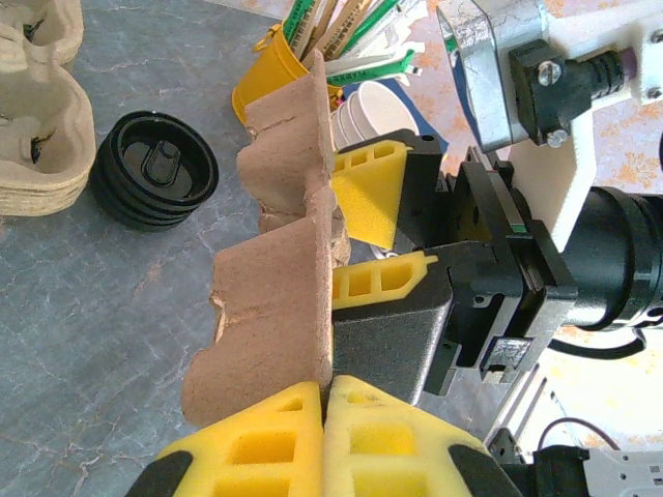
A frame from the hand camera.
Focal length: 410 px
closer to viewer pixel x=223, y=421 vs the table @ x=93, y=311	pixel x=223, y=421
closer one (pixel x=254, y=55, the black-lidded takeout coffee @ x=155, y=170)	black-lidded takeout coffee @ x=155, y=170
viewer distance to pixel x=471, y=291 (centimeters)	12.1
